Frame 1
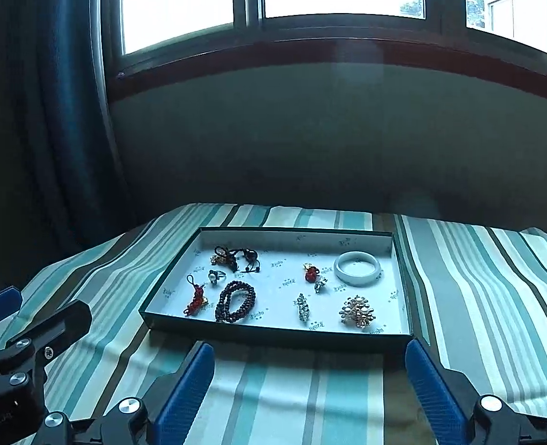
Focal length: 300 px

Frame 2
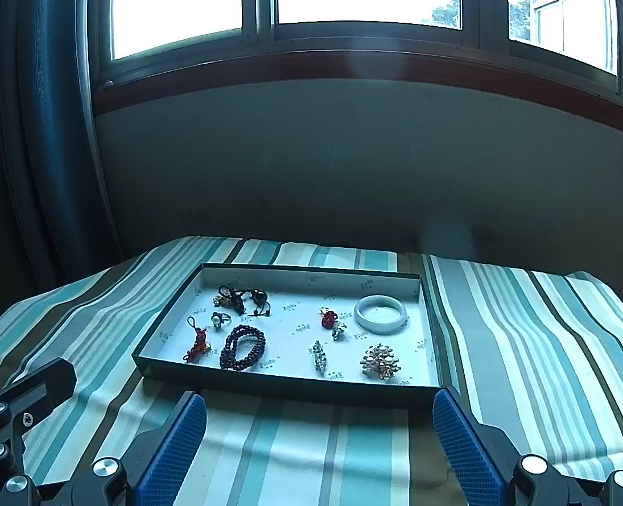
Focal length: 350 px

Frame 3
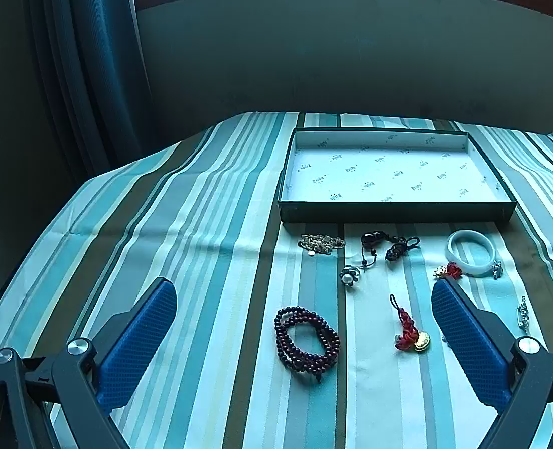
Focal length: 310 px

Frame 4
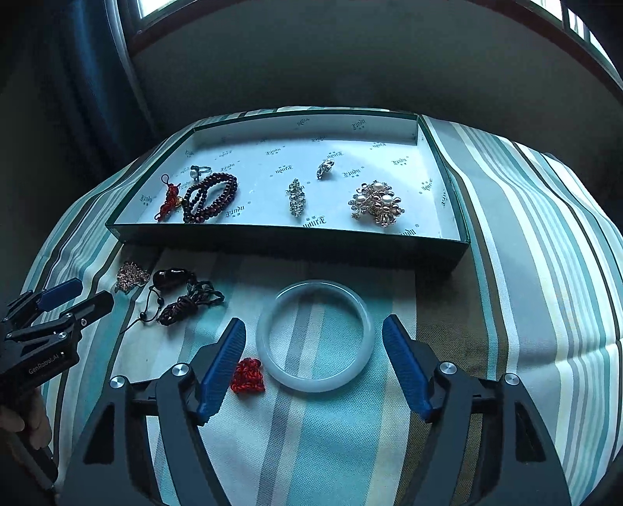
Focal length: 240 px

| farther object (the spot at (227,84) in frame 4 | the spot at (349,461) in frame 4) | the spot at (227,84) in frame 4 |
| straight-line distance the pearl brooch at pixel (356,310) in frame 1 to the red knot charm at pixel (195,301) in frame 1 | 20.9 cm |
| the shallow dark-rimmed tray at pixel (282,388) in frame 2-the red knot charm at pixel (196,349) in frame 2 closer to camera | the shallow dark-rimmed tray |
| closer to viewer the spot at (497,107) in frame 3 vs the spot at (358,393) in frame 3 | the spot at (358,393) in frame 3 |
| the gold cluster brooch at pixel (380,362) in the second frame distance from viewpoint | 35.2 cm |
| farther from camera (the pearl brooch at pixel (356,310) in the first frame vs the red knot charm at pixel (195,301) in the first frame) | the red knot charm |
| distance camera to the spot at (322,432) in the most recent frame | 10.2 cm |
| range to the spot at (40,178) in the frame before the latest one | 78.0 cm |
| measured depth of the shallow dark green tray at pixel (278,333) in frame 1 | 29.5 cm |
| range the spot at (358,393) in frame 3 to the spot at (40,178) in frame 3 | 103.8 cm |
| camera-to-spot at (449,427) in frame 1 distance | 6.1 cm |
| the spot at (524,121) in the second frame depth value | 67.3 cm |
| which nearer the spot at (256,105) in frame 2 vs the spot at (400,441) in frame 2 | the spot at (400,441) in frame 2 |
